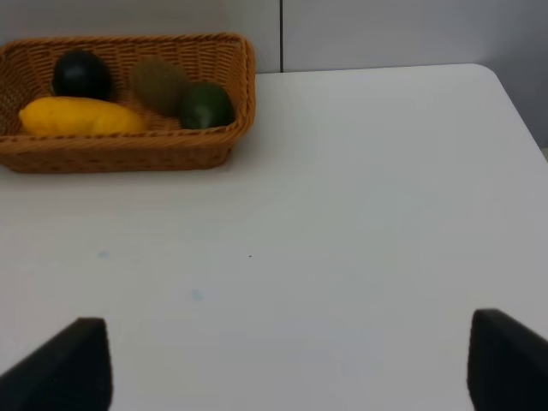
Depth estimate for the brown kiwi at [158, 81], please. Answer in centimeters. 54.8
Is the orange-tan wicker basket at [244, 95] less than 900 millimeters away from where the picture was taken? Yes.
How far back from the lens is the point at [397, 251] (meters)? 0.436
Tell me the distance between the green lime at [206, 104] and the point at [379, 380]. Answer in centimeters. 29.4
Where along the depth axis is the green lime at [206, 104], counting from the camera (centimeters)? 49.8
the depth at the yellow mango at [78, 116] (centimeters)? 48.8
